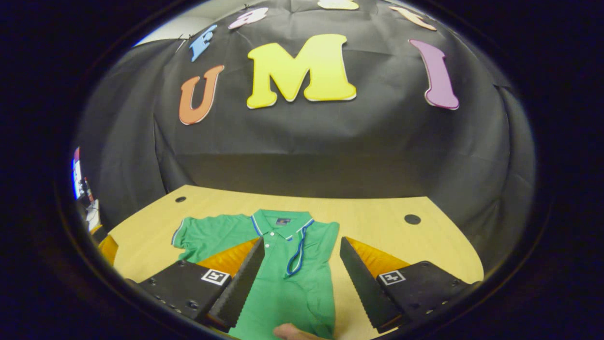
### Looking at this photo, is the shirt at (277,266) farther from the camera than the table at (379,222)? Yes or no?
no

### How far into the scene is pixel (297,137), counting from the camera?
Somewhere near 0.453 m.

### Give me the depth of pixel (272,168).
Around 0.511 m.

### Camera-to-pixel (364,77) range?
I'd estimate 0.348 m.

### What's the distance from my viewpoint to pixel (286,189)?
0.539 m.

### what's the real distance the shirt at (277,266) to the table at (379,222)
About 0.289 m apart.

